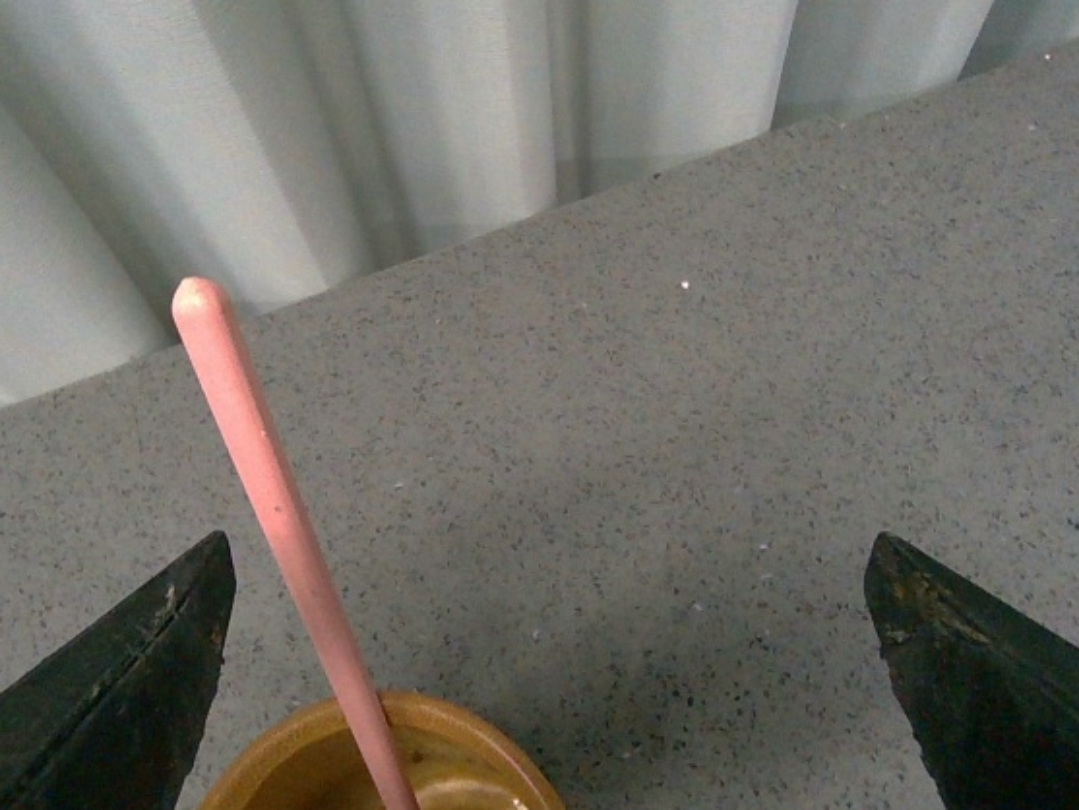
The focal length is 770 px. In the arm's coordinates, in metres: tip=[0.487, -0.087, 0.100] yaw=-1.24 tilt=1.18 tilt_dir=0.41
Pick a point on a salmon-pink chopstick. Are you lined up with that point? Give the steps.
Salmon-pink chopstick: at (206, 320)
Going straight down, the gripper lands at: (597, 797)
Gap right in the image ≈ -0.045 m
Gap up in the image ≈ 0.032 m
Image right, in the arm's axes = (cos(yaw), sin(yaw)) = (cos(-1.24), sin(-1.24)) = (0.325, -0.946)
Image up, in the arm's axes = (-sin(yaw), cos(yaw)) = (0.946, 0.325)
Move = gap right × image right + gap up × image up = -0.045 × (0.325, -0.946) + 0.032 × (0.946, 0.325) = (0.016, 0.053) m
New position = tip + move = (0.487, -0.087) + (0.016, 0.053) = (0.503, -0.034) m
Distance to move = √(0.016² + 0.053²) = 0.055 m
Lined up (within 0.02 m)? 0.055 ≥ 0.02, so no
